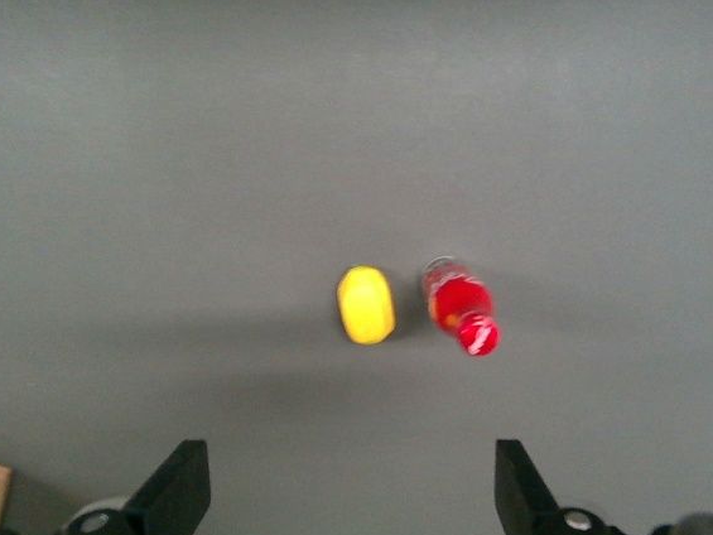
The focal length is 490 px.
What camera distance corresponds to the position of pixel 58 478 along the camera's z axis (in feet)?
1.835

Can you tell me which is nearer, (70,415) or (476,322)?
(476,322)

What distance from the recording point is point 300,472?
1.808 feet

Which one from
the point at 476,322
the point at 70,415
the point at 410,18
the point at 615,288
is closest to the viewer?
the point at 476,322

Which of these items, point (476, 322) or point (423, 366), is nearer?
point (476, 322)

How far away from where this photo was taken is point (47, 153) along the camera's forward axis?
49.2 centimetres

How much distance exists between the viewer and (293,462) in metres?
0.549

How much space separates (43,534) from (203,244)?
1.328 ft

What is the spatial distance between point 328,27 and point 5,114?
0.324 metres

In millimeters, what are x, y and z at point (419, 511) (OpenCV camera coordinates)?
(74, 287, 558)

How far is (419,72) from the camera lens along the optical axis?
47.0 cm

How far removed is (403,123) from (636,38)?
0.780 ft

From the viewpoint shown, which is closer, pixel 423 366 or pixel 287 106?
pixel 287 106

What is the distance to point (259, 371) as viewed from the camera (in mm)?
529

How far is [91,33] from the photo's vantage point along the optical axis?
0.471 metres

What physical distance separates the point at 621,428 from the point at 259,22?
0.575 metres

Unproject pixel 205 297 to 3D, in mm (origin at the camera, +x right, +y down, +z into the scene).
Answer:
(-158, 31, 515)

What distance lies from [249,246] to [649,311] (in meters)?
0.430

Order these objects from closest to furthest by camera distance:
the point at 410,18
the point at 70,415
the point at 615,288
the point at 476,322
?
the point at 476,322
the point at 410,18
the point at 615,288
the point at 70,415

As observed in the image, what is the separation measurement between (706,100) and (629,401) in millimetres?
325

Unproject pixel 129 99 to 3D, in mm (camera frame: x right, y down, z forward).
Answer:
(-219, -163, 481)

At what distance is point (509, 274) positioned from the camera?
0.503m

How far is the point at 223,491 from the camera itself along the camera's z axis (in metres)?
0.558
